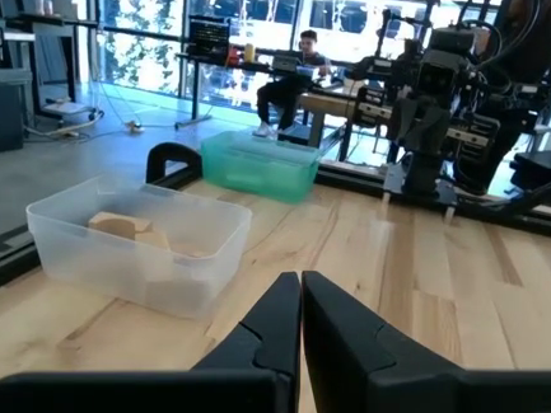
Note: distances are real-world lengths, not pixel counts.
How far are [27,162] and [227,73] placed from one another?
91.65 inches

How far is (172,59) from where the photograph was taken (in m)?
4.593

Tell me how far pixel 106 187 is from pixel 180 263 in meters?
0.184

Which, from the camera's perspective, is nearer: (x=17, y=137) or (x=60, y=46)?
(x=17, y=137)

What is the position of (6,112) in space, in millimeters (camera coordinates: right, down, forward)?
(-2132, -746, 3192)

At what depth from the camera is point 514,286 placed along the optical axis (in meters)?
0.506

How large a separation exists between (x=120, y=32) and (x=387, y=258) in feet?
15.958

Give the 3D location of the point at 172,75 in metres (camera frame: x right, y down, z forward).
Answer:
(-1.173, -1.481, 4.669)

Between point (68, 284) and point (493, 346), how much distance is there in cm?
40.3

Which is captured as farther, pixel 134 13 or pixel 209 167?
pixel 134 13

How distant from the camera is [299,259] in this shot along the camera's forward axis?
0.488m

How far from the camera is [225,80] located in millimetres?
4625

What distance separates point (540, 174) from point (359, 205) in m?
2.207

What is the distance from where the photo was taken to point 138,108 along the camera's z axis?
4.749 metres

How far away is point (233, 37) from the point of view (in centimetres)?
433.7

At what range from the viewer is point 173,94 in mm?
4738

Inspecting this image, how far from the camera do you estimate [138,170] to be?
3.259 metres

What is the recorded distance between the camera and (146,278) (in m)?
0.351

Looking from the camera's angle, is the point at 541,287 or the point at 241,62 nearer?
the point at 541,287

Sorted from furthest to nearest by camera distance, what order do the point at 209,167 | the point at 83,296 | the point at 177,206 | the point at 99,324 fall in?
the point at 209,167 > the point at 177,206 > the point at 83,296 > the point at 99,324

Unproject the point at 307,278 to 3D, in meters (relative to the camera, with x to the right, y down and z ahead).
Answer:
(0.008, 0.018, 0.100)

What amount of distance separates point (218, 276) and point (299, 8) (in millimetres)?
4293

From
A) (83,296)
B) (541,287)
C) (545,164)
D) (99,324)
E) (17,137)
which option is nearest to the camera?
(99,324)
